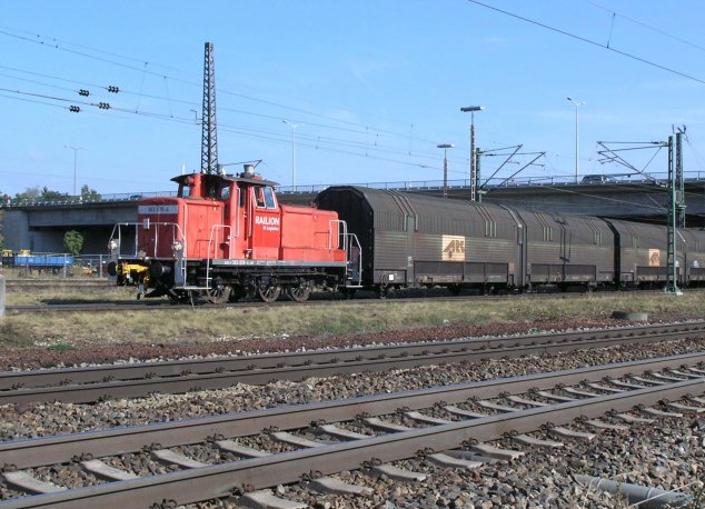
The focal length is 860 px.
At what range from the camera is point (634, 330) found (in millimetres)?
18172

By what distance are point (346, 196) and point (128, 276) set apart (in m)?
8.94

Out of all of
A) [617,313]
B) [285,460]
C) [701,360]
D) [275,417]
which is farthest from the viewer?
[617,313]

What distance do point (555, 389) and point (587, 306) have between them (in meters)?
17.2

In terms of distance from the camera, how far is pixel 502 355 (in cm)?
1365

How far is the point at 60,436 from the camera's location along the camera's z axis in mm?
6707

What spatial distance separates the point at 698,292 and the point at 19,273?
136ft

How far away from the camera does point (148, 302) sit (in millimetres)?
23545

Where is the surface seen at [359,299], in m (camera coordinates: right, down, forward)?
(0.23, 1.39, 26.67)

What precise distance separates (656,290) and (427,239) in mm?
18594

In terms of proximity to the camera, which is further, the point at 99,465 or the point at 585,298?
the point at 585,298

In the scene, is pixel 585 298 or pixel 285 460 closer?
pixel 285 460

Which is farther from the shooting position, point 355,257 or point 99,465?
point 355,257

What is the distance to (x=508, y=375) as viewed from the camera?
38.8 ft

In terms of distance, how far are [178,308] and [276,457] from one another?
49.3ft

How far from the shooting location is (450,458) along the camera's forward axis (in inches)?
268

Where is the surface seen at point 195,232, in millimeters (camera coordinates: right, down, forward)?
(-3960, -551, 21777)

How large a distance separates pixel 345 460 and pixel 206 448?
1.32 metres

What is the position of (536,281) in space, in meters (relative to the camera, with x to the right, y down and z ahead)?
(7.50, 1.11, 34.85)

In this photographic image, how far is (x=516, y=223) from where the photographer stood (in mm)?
33851

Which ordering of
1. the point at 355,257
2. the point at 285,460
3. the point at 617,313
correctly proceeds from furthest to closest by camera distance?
the point at 355,257, the point at 617,313, the point at 285,460

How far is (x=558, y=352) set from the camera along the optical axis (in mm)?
14391

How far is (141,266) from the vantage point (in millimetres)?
21623
